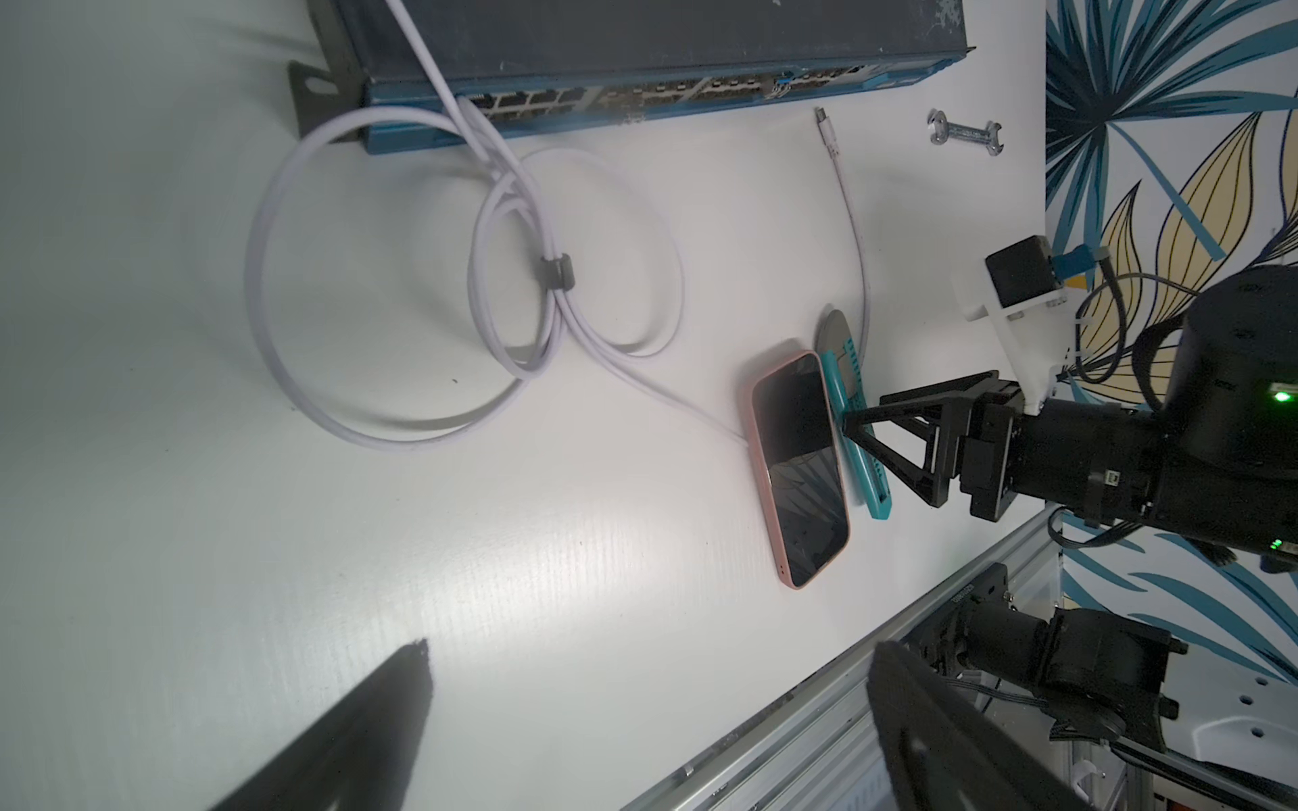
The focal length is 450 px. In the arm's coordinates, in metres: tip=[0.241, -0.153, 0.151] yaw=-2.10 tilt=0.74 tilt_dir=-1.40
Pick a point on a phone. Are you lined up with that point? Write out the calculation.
Phone: at (786, 398)
Spot straight below the gripper: (475, 516)
Error right in the picture: about 0.197 m
Error up in the picture: about 0.049 m
Picture right, in the arm's axes = (cos(yaw), sin(yaw)) = (cos(-2.10), sin(-2.10)) = (-0.505, -0.863)
Picture up, in the arm's axes = (-sin(yaw), cos(yaw)) = (0.863, -0.505)
Move = error right * picture right + error up * picture up = 0.197 * (-0.505, -0.863) + 0.049 * (0.863, -0.505) = (-0.057, -0.195) m
New position = tip + move = (0.241, -0.153) + (-0.057, -0.195) = (0.184, -0.348) m
Length of the move = sqrt((-0.057)^2 + (-0.195)^2) = 0.203 m
Lined up (within 0.02 m)? 0.203 >= 0.02, so no
